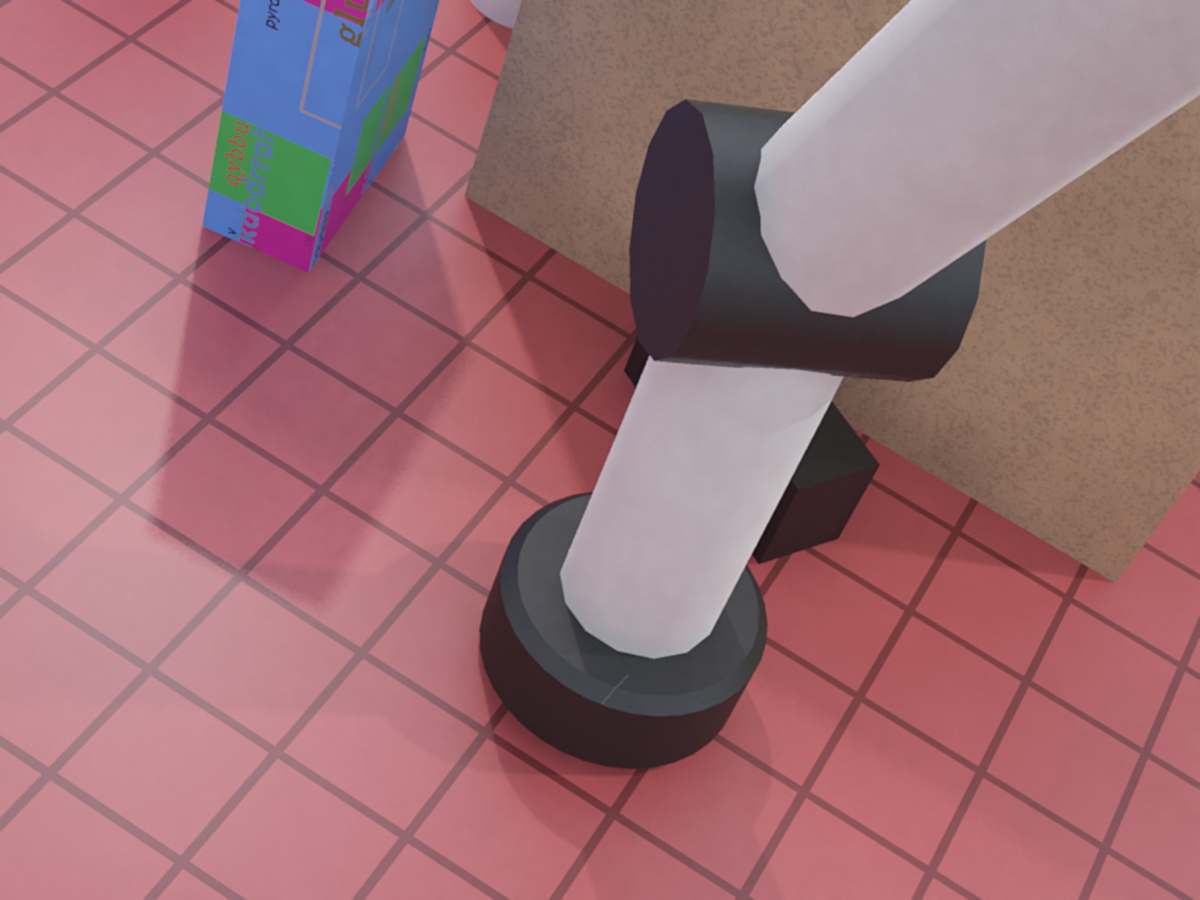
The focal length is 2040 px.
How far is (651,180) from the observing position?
1.584ft

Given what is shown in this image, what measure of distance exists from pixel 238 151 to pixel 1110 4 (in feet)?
1.250

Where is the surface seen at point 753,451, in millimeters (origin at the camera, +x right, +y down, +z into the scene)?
(37, 0, 497)

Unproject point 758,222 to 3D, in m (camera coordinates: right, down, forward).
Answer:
(0.034, -0.049, 0.442)

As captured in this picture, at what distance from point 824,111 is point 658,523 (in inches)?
5.68

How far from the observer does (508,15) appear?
78.5 cm

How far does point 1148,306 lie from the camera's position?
0.610 meters

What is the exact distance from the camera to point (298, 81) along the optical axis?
619 millimetres

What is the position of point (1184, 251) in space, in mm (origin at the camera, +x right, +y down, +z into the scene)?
(170, -58, 594)

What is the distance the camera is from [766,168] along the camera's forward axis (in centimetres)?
43.9

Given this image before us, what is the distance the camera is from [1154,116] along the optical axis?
13.76 inches

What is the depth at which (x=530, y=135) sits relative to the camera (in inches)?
27.05

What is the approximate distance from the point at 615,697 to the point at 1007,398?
184mm

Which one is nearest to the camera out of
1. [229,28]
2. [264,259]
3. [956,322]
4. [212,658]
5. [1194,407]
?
[956,322]

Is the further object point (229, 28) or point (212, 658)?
point (229, 28)

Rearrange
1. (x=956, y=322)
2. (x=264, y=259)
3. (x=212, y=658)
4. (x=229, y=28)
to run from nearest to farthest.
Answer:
(x=956, y=322) → (x=212, y=658) → (x=264, y=259) → (x=229, y=28)

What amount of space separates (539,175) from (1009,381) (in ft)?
0.569

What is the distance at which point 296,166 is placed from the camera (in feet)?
2.105

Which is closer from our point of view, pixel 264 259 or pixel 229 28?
pixel 264 259

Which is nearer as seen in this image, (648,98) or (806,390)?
(806,390)

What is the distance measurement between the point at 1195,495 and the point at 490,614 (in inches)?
11.04

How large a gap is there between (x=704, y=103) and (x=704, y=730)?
0.192 metres

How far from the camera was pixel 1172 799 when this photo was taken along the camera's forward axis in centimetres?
62.3
